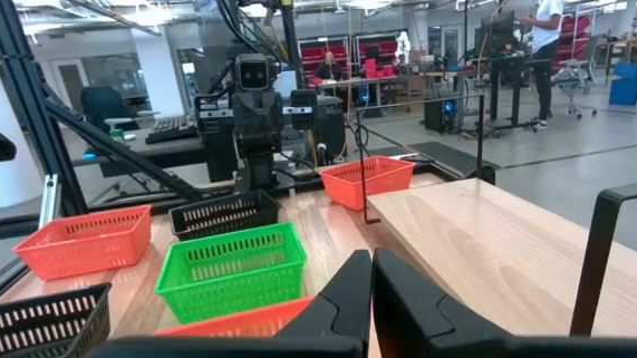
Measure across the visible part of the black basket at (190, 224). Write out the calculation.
Real size ≈ 17.8 cm
Opposite edges: (172, 225), (279, 204)
Apparent size = √((279 − 172)² + (225 − 204)²) = 109 px
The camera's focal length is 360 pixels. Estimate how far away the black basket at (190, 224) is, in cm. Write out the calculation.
Distance = focal length × real size / apparent size = 360 × 17.8 / 109 = 58.8 cm
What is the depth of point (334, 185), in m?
0.671
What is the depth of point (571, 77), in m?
4.373
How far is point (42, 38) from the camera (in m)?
3.098
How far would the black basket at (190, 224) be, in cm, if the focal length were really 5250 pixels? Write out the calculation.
Distance = focal length × real size / apparent size = 5250 × 17.8 / 109 = 857.3 cm
